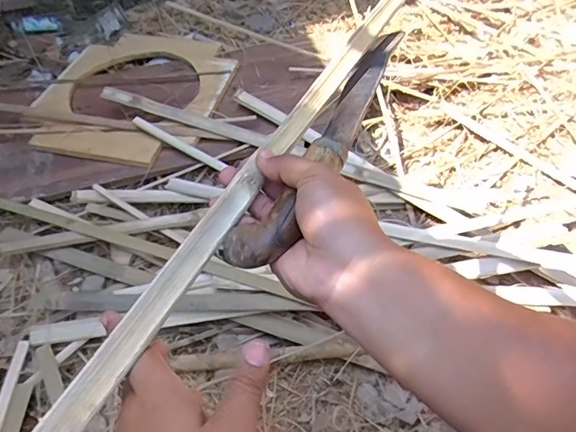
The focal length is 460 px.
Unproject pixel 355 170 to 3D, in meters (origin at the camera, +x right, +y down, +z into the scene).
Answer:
(0.148, -0.100, 1.002)

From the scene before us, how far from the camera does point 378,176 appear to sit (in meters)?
1.00

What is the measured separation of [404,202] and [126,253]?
1.935ft

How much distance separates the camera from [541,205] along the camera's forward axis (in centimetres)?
102.4

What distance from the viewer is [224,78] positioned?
1.18 m

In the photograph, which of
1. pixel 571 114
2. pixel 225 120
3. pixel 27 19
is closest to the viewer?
pixel 225 120

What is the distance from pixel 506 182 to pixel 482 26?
66.4 cm

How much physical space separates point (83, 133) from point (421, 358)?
1016mm

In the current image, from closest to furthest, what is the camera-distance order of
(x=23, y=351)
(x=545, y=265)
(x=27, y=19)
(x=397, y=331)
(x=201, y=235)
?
(x=397, y=331), (x=201, y=235), (x=23, y=351), (x=545, y=265), (x=27, y=19)

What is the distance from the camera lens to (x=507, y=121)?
46.43 inches

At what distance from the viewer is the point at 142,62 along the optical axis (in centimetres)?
127.0

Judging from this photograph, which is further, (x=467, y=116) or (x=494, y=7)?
(x=494, y=7)

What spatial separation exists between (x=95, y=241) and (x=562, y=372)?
2.838 ft

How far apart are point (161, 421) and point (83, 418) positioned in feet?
0.16

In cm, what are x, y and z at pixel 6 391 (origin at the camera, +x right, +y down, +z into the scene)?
(-44.5, 27.8, 72.9)

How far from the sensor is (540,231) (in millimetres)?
968

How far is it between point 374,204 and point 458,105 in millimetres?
416

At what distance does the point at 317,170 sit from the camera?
31.2cm

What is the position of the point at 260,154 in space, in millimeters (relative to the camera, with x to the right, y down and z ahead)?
(-21, -47, 354)

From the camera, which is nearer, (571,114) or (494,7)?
(571,114)

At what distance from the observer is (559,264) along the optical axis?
0.89m

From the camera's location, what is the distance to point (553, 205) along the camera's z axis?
102.4 centimetres

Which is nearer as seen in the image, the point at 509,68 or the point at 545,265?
the point at 545,265
